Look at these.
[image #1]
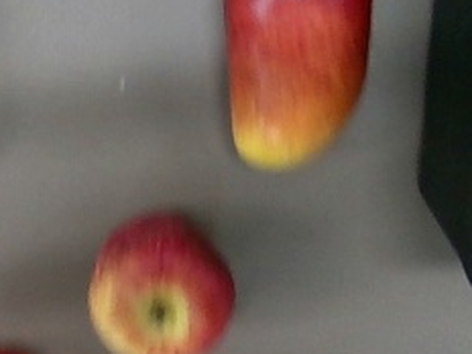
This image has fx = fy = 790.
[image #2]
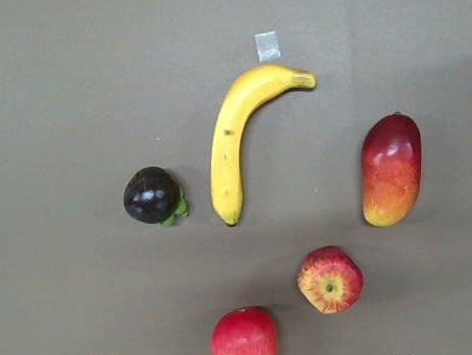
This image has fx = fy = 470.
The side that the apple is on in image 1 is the left.
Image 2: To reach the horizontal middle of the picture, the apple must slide left.
